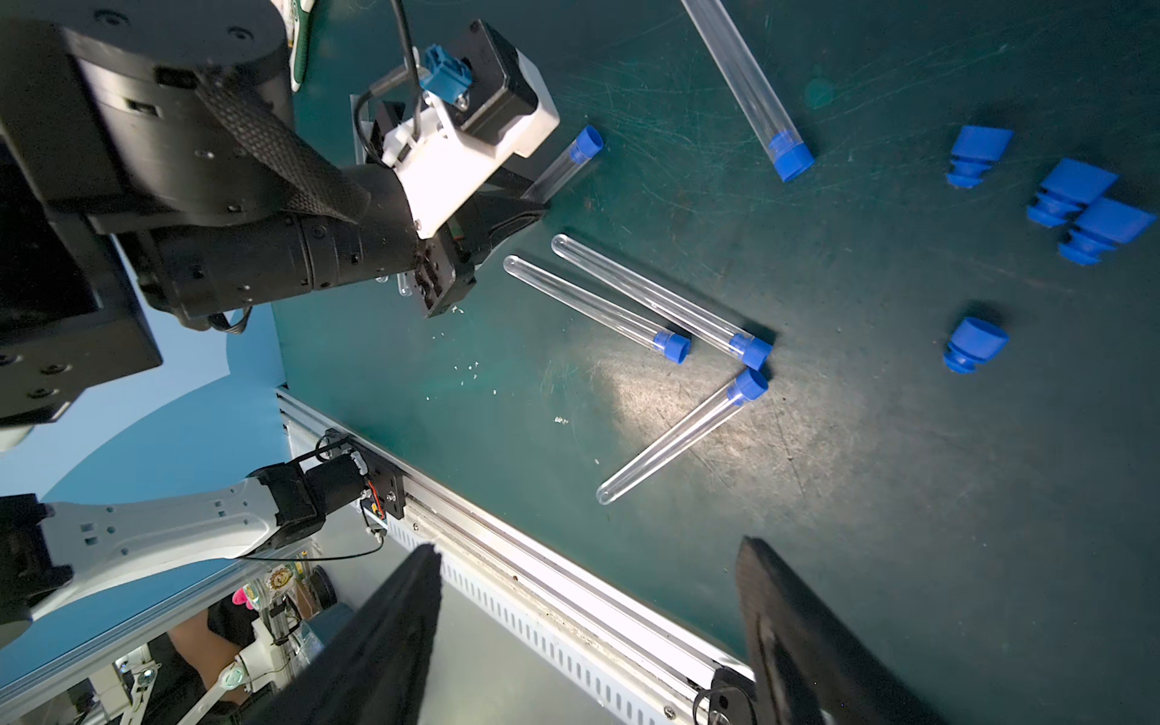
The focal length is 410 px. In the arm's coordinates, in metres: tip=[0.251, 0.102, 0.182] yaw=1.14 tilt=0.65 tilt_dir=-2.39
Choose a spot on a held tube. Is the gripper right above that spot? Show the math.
Held tube: pixel (560, 170)
Where the gripper would land: (755, 378)
Error right in the image ≈ -0.142 m
Error up in the image ≈ 0.113 m
Image right, in the arm's axes = (cos(yaw), sin(yaw)) = (cos(1.14), sin(1.14)) = (0.418, 0.909)
Image up, in the arm's axes = (-sin(yaw), cos(yaw)) = (-0.909, 0.418)
Move = error right * image right + error up * image up = -0.142 * (0.418, 0.909) + 0.113 * (-0.909, 0.418) = (-0.162, -0.082) m
New position = tip + move = (0.251, 0.102) + (-0.162, -0.082) = (0.089, 0.020) m
Length of the move = sqrt((-0.162)^2 + (-0.082)^2) = 0.182 m
Lined up (within 0.02 m)? 0.182 >= 0.02, so no
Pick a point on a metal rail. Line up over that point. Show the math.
Metal rail: pixel (551, 596)
Where the gripper would land: (755, 378)
Error right in the image ≈ -0.167 m
Error up in the image ≈ -0.242 m
Image right, in the arm's axes = (cos(yaw), sin(yaw)) = (cos(1.14), sin(1.14)) = (0.418, 0.909)
Image up, in the arm's axes = (-sin(yaw), cos(yaw)) = (-0.909, 0.418)
Move = error right * image right + error up * image up = -0.167 * (0.418, 0.909) + (-0.242) * (-0.909, 0.418) = (0.150, -0.253) m
New position = tip + move = (0.251, 0.102) + (0.150, -0.253) = (0.401, -0.151) m
Length of the move = sqrt(0.150^2 + (-0.253)^2) = 0.294 m
Lined up already (within 0.02 m)? 0.294 >= 0.02, so no
